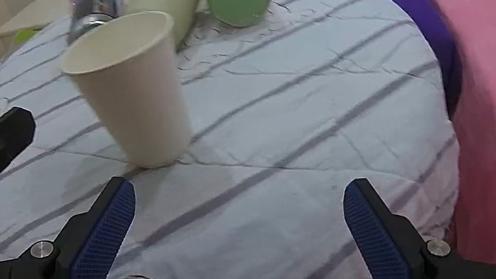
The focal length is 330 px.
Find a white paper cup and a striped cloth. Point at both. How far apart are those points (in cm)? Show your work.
White paper cup: pixel (120, 65), depth ≈ 15.8 cm
Striped cloth: pixel (239, 272), depth ≈ 14.9 cm
Offset in the image plane ≈ 12.0 cm
Depth offset = 15.8 - 14.9 = 0.9 cm
Total distance = √(offset in the image plane² + depth offset²) = √(12.0² + 0.9²) = 12.0 cm
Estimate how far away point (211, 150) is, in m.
0.21
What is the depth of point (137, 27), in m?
0.21
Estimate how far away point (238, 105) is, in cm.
24.5
